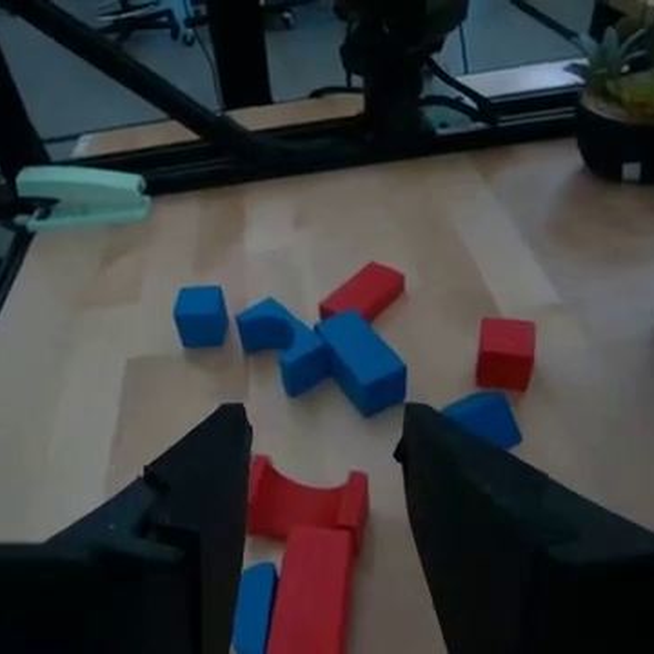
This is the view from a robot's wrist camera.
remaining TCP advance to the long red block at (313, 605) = 9.1 cm
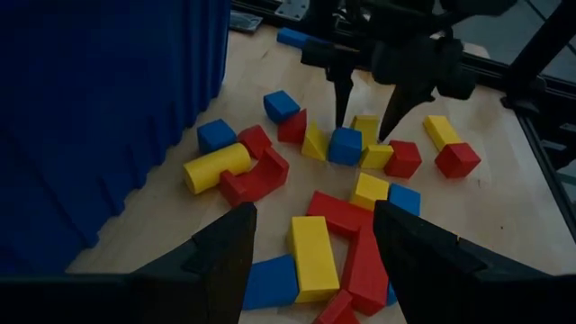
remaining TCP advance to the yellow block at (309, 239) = 10.4 cm
